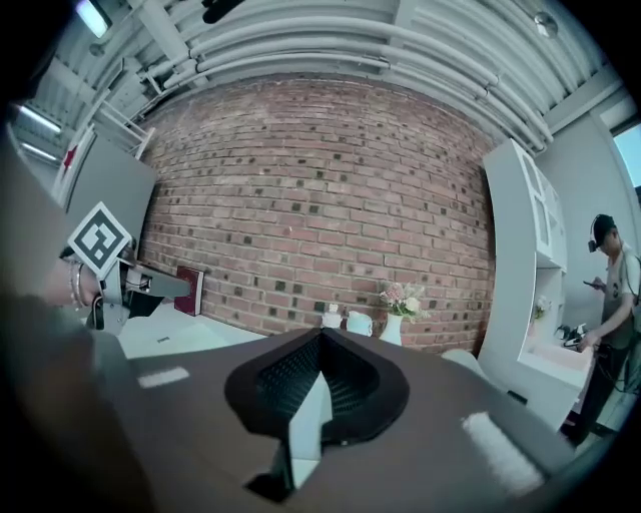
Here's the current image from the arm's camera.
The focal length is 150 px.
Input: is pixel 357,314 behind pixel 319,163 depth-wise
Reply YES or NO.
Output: NO.
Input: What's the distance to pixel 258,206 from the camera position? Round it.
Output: Roughly 64cm.
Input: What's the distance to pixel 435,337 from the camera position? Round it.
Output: Roughly 58cm.
